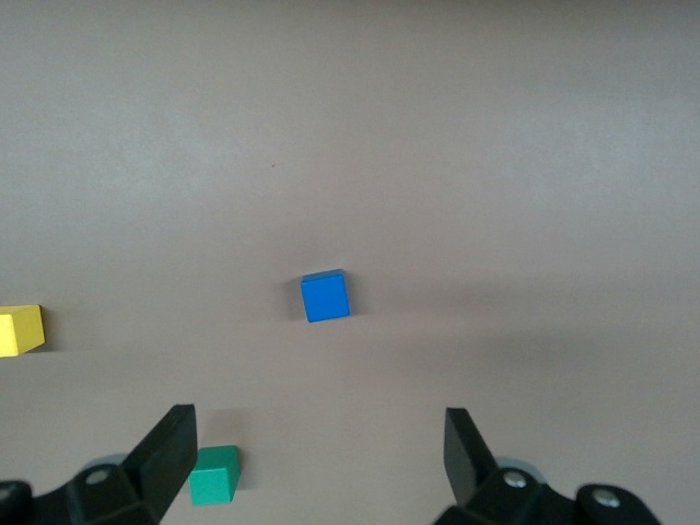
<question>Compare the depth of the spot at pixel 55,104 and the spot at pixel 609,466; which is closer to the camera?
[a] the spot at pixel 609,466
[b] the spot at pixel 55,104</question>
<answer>b</answer>
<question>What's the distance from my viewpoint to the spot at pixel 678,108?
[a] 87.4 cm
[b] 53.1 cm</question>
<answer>b</answer>
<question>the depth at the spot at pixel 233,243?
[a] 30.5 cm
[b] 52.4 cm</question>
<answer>b</answer>
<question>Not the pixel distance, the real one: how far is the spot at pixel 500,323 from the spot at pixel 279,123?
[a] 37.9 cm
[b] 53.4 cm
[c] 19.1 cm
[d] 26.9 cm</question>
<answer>a</answer>
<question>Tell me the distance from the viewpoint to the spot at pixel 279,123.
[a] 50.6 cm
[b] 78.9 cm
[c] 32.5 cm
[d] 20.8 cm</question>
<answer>a</answer>
